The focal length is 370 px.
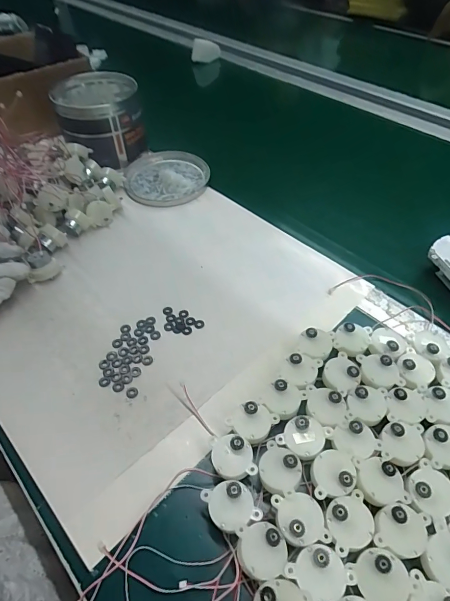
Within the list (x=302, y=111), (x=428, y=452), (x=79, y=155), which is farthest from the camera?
(x=302, y=111)

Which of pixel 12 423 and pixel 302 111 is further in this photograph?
pixel 302 111

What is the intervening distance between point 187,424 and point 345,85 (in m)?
0.801

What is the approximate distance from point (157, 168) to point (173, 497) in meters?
0.466

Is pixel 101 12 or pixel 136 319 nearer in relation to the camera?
pixel 136 319

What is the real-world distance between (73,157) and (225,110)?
714mm

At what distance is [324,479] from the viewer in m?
0.274

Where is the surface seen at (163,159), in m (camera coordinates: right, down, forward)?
(-0.098, -0.225, 0.591)

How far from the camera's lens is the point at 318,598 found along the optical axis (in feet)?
0.757

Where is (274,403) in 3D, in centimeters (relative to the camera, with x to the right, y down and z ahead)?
(4.2, 8.7, 31.3)

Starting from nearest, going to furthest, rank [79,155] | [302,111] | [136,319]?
[136,319], [79,155], [302,111]

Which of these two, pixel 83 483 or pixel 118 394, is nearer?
pixel 83 483

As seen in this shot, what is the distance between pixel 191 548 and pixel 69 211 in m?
0.390

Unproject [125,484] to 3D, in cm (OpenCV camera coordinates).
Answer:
(-8.0, 14.7, 29.5)

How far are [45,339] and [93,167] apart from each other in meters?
0.282

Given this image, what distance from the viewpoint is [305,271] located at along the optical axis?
0.443 meters

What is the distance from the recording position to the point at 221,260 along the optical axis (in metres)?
0.462

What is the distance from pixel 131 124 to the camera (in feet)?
1.767

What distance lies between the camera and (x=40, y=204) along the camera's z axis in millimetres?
462

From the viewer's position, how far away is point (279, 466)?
28.1cm

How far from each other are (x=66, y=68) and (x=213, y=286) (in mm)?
444

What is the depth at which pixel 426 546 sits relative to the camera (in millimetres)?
248

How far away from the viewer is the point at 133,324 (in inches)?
15.53
